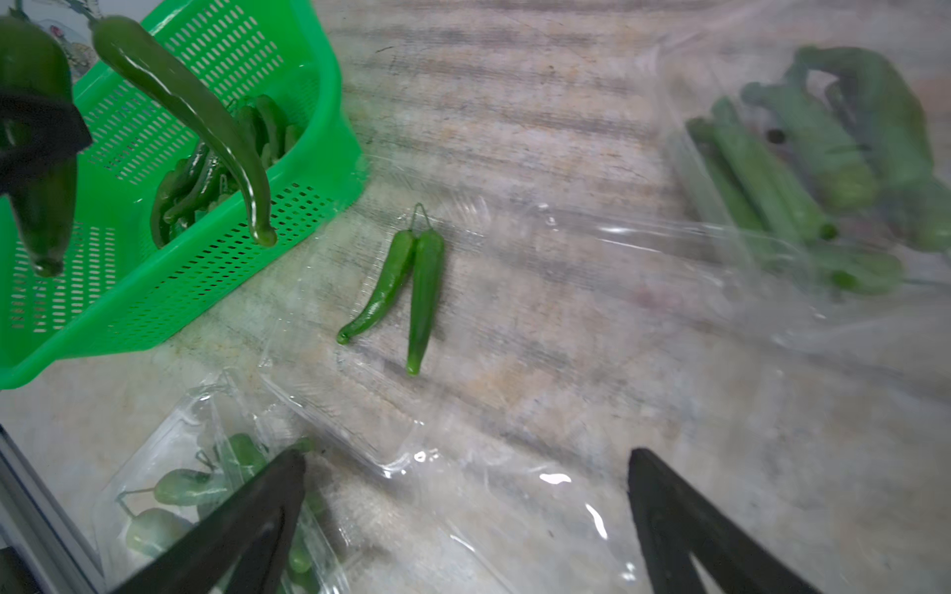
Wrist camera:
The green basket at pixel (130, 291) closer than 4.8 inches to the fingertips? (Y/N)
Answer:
N
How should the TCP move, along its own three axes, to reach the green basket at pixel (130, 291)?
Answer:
9.5 inches left, 0.9 inches down, 5.8 inches forward
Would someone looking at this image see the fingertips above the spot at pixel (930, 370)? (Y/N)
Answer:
N
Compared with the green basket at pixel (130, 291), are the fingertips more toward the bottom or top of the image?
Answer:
bottom
